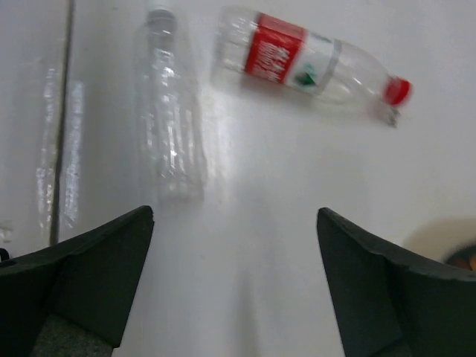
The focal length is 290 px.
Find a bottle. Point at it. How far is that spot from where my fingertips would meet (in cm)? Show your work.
Where the fingertips would meet: pixel (233, 214), depth ≈ 14.9 cm
Bottle: pixel (258, 44), depth ≈ 29.7 cm
Ahead = object depth - fingertip depth = 29.7 - 14.9 = 14.8 cm
Right of the fingertips ≈ 2.0 cm
Down from the fingertips ≈ -15.3 cm
Straight-line distance = sqrt(ahead^2 + right^2 + down^2) = sqrt(14.8^2 + 2.0^2 + (-15.3)^2) = 21.4 cm
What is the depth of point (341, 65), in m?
0.30
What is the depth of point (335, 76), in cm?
30.8
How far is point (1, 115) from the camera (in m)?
0.29
